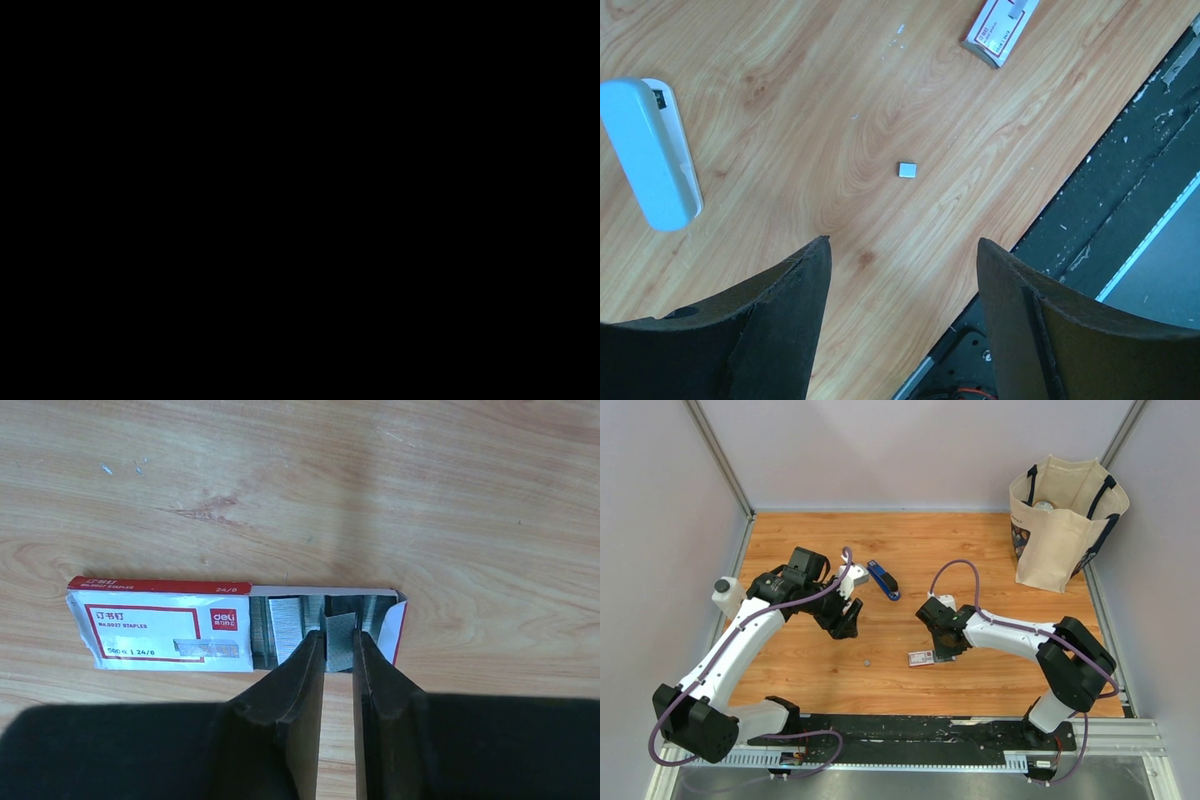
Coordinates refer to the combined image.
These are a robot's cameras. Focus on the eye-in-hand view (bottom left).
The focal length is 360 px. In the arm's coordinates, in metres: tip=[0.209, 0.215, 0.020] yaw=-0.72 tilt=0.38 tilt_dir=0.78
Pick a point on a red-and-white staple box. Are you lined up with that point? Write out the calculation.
Red-and-white staple box: pixel (167, 629)
Spot straight below the gripper: (322, 628)
Offset right in the image ≈ -0.061 m
Offset up in the image ≈ 0.010 m
Image right, in the arm's axes = (cos(yaw), sin(yaw)) = (cos(-0.72), sin(-0.72)) = (0.752, -0.659)
Image up, in the arm's axes = (-sin(yaw), cos(yaw)) = (0.659, 0.752)
Move = offset right × image right + offset up × image up = -0.061 × (0.752, -0.659) + 0.010 × (0.659, 0.752) = (-0.039, 0.048) m
Goal = tip + move = (0.209, 0.215) + (-0.039, 0.048) = (0.170, 0.263) m
Distance to move = √((-0.039)² + 0.048²) = 0.062 m
Lined up (within 0.02 m)? 0.062 ≥ 0.02, so no
